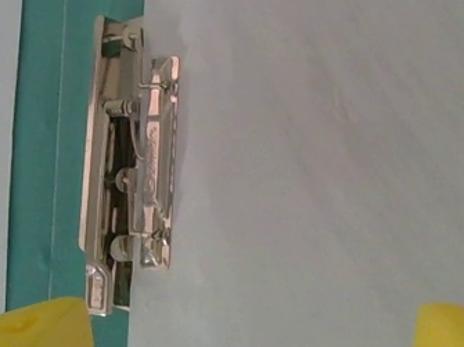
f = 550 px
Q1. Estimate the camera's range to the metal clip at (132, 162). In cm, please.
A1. Somewhere near 18.5 centimeters.

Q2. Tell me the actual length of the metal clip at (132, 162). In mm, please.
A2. It's 99 millimeters long.

